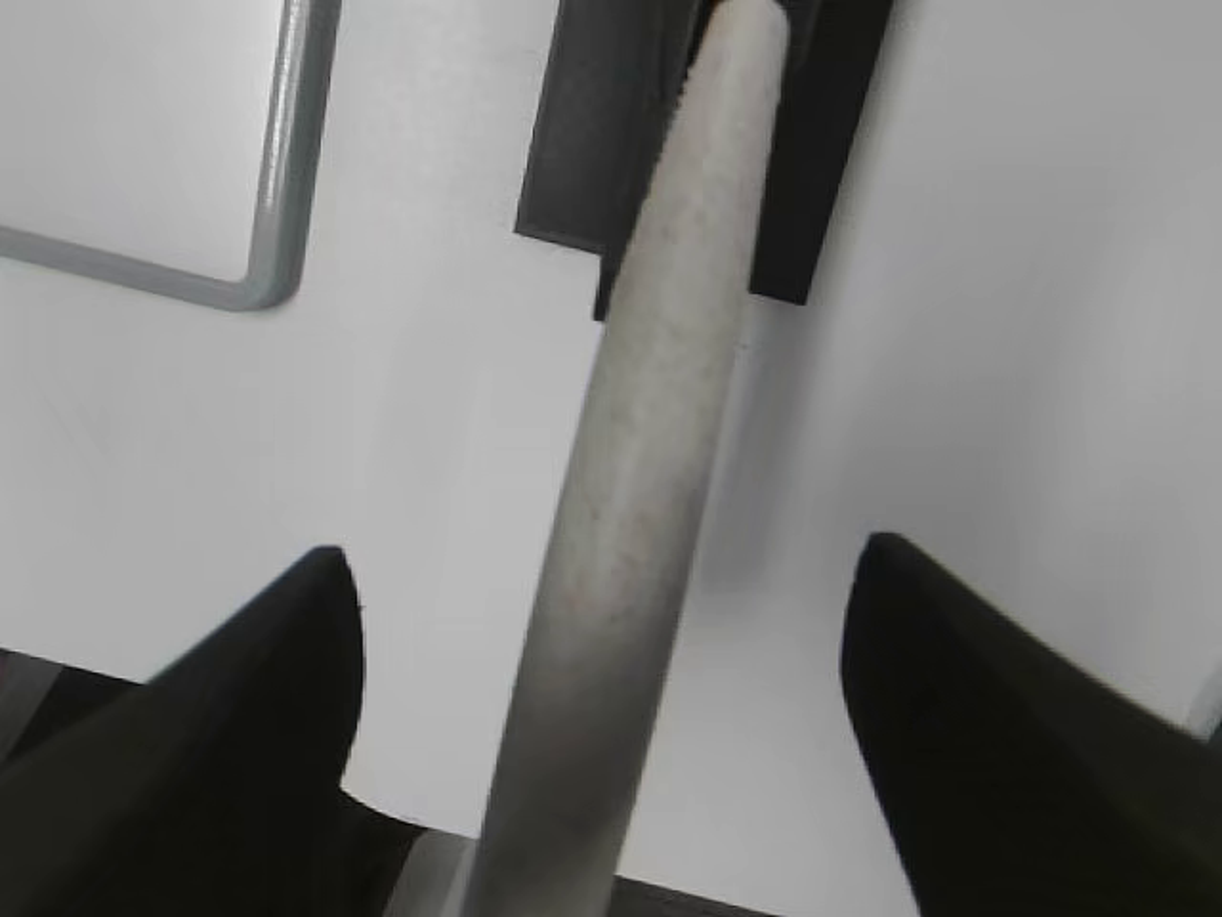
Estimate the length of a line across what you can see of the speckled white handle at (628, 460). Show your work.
Actual size ≈ 1.7 cm
Endpoints: (573, 447), (710, 481)
Apparent size = sqrt((710 - 573)^2 + (481 - 447)^2) = 141 px
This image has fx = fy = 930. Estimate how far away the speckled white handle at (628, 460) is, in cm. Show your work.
Depth = focal length * actual size / apparent size = 930 * 1.7 / 141 = 11.2 cm
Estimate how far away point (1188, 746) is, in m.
0.075
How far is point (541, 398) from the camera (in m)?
0.257
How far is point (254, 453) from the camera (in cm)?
26.6
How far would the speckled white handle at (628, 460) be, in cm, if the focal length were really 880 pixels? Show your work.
Depth = focal length * actual size / apparent size = 880 * 1.7 / 141 = 10.6 cm
